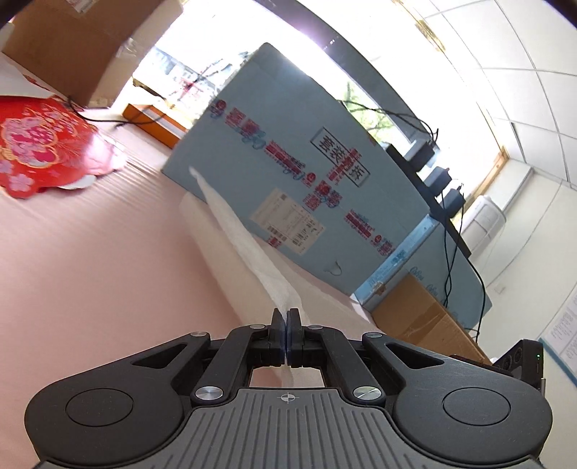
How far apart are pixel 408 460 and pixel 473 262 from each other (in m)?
2.458

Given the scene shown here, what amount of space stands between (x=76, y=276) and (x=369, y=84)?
3.918 m

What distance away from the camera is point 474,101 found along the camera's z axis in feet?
6.988

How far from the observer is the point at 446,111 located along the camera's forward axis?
299.9cm

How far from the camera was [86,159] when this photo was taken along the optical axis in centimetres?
24.5

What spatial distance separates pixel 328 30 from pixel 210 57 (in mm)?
1550

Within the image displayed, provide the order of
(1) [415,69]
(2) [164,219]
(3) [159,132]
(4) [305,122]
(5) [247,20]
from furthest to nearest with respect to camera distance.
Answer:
(1) [415,69] → (5) [247,20] → (3) [159,132] → (4) [305,122] → (2) [164,219]

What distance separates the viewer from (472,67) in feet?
5.368

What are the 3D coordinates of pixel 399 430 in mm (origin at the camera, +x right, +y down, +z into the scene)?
(24, 39, 45)

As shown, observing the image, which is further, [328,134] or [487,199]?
[487,199]

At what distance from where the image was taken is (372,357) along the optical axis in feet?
0.274

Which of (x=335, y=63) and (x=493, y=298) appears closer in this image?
(x=493, y=298)

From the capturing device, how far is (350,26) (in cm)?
249.6

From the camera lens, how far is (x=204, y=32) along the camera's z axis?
2344 millimetres

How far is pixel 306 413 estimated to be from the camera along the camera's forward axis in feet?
0.173

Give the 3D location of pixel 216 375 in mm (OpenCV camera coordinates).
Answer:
(-20, 35, 68)

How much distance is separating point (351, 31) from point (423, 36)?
94.5cm

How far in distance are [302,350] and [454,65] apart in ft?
10.343

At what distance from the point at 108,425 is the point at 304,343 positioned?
77 mm

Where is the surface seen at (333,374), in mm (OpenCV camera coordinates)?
(14, 39, 77)

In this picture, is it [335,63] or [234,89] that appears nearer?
[234,89]

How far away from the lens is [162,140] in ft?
1.731

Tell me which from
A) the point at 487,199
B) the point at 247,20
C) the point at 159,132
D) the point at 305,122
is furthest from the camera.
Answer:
the point at 247,20
